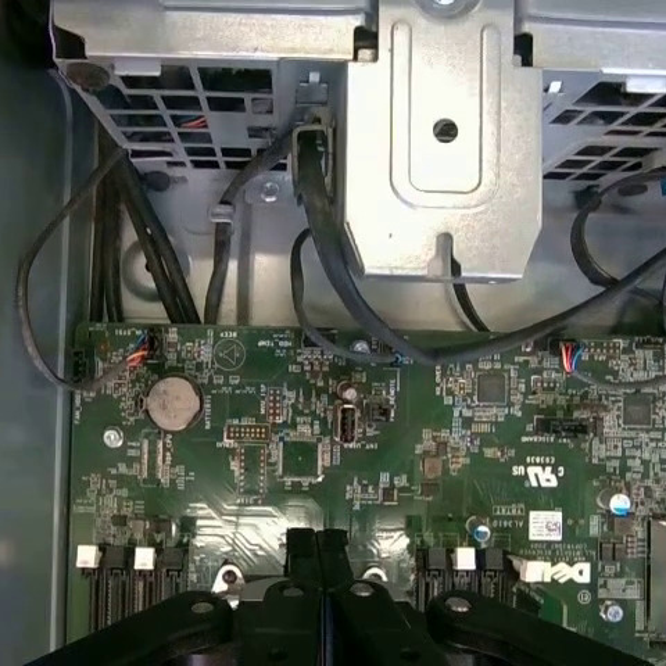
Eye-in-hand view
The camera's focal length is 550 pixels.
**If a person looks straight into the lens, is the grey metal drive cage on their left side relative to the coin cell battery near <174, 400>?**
yes

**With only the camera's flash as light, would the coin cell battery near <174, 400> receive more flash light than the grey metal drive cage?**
no

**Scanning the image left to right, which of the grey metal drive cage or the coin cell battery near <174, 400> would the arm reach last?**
the grey metal drive cage

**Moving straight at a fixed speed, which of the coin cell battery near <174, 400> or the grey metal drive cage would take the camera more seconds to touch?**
the coin cell battery

